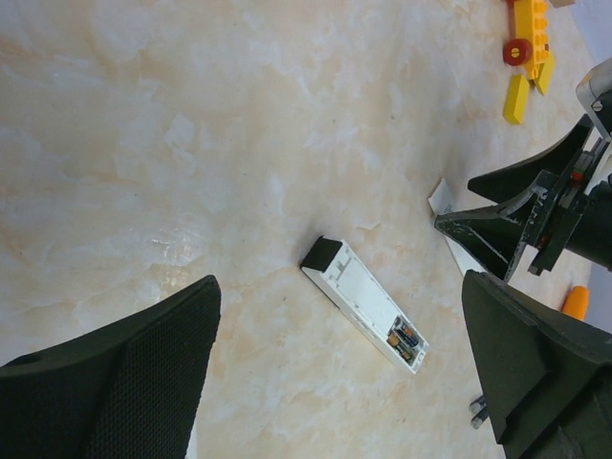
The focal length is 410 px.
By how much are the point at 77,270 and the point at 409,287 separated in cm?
25.5

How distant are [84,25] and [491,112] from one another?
0.379 metres

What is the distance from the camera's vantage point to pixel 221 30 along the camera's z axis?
0.226 meters

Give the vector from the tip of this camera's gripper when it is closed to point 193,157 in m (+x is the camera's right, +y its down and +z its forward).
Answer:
(-0.074, -0.057, 0.076)

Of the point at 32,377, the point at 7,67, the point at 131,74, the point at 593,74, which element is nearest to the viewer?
the point at 32,377

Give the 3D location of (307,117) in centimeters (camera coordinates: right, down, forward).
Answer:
(0.2, -7.3, 26.9)

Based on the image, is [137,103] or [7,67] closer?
[7,67]

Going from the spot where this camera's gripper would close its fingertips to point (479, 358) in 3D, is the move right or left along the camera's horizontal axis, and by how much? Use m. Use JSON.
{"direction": "right", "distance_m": 0.041}

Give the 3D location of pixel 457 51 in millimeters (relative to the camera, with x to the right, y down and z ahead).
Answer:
(141, -167, 372)

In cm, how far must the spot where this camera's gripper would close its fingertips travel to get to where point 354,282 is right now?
13.1

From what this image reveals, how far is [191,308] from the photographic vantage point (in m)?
0.120

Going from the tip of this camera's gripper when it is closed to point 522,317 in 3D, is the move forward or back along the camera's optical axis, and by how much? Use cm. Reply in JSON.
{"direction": "back", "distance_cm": 4.8}

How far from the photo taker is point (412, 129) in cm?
33.9

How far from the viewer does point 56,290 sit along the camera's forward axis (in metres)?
0.191

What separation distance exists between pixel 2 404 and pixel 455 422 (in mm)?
475

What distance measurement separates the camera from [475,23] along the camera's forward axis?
1.274 ft

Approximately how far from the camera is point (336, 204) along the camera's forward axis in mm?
292

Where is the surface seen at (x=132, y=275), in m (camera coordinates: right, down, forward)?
(-0.084, 0.023, 0.211)

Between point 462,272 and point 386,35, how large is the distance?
0.789 ft

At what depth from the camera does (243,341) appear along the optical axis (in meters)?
0.255

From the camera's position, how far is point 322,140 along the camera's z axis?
279mm

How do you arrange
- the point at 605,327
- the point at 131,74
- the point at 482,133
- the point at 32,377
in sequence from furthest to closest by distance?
1. the point at 605,327
2. the point at 482,133
3. the point at 131,74
4. the point at 32,377

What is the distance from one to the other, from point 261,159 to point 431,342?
10.01 inches

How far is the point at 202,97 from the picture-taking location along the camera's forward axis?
0.224m

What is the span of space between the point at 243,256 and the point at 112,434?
0.172 m

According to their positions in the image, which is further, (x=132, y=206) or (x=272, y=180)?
(x=272, y=180)

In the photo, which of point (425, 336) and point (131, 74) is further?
point (425, 336)
